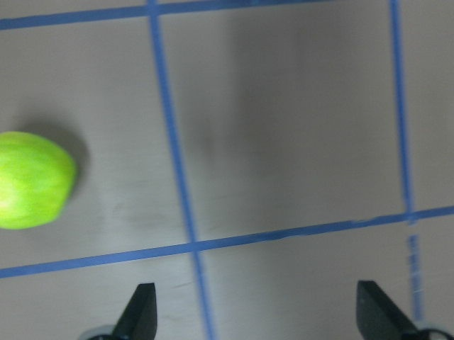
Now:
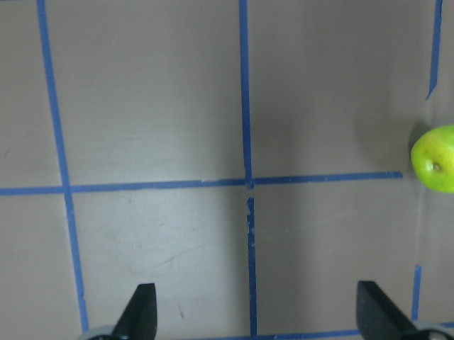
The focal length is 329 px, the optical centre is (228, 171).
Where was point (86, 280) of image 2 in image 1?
out of view
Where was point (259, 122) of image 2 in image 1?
[420, 145]
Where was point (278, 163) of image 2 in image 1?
[442, 191]
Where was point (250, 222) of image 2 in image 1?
[413, 264]
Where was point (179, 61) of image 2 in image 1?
[326, 80]
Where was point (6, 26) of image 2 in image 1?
[116, 55]
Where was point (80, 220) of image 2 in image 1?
[210, 283]
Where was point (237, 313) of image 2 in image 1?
out of view
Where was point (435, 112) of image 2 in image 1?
out of view
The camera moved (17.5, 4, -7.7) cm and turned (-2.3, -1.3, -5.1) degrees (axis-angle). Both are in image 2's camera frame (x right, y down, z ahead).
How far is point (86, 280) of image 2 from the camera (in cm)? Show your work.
Match in image 1: out of view, so can't triangulate
Estimated depth ~ 45.5 cm
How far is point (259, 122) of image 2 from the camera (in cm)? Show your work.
Match in image 1: (420, 145)
Lens distortion: small
Without the rotation = (420, 145) rotated by (2.3, 1.3, 5.1) degrees = (433, 149)
Disparity in x = 433 - 259 = 174 px
Pixels from centre = 433 - 228 = 205 px
Depth = (focal length * move right - pixels from centre * move ahead) / disparity = (329 * 17.5 - 205 * (-7.7)) / 174 = (5757.5 - (-1578.5)) / 174 = 7336 / 174 = 42.2 cm
